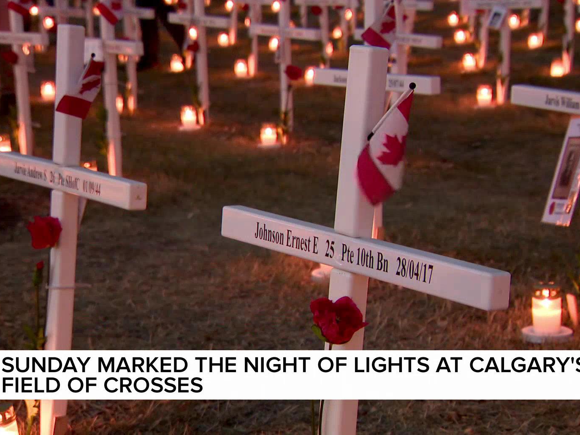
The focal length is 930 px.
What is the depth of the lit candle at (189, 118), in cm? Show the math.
Opposite edges: (189, 105), (189, 130)
Actual size ≈ 30.7 cm
Apparent size = 130 − 105 = 25 px
Distance = focal length × actual size / apparent size = 930 × 30.7 / 25 = 1142.0 cm
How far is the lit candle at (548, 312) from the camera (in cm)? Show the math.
Opposite edges: (546, 286), (546, 333)
Actual size ≈ 25.0 cm
Apparent size = 333 − 286 = 47 px
Distance = focal length × actual size / apparent size = 930 × 25.0 / 47 = 494.7 cm
